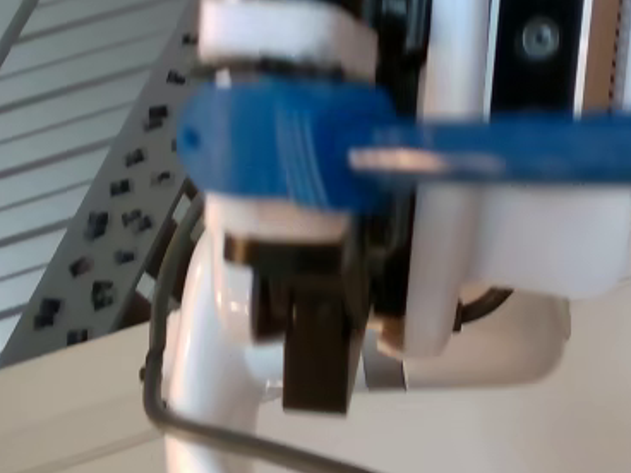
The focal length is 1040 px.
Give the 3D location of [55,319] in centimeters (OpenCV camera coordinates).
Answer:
(-85.5, 27.3, 358.5)

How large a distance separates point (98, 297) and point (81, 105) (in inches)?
25.25

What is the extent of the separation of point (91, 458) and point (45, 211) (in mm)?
2105

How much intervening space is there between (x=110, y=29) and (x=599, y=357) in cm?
244.9

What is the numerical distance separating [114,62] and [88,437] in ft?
6.998

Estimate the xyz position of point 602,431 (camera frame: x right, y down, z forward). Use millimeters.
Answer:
(393, 267, 1420)

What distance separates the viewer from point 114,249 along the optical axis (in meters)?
3.578

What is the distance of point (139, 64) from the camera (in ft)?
11.463

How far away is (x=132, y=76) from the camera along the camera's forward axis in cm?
349.9

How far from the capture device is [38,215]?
354.4 centimetres

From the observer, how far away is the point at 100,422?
1.574 metres

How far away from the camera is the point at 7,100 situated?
3.503 meters

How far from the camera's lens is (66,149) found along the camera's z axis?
138.52 inches

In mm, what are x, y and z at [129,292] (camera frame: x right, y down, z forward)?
(-621, 185, 3601)

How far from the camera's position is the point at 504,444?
1.441m

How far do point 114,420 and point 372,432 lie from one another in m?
0.381

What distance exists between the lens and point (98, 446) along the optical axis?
1559 millimetres

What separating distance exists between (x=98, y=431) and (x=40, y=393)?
0.117m
